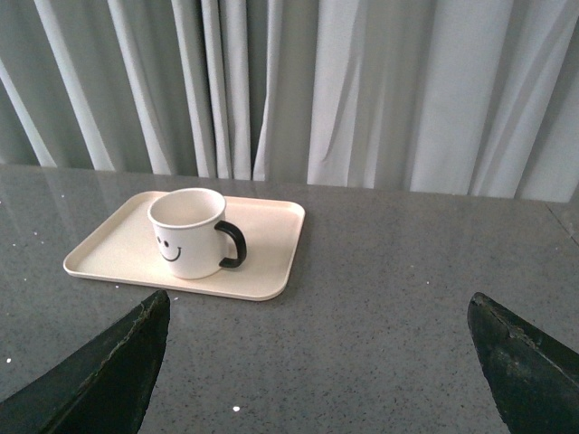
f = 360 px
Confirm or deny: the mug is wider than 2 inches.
yes

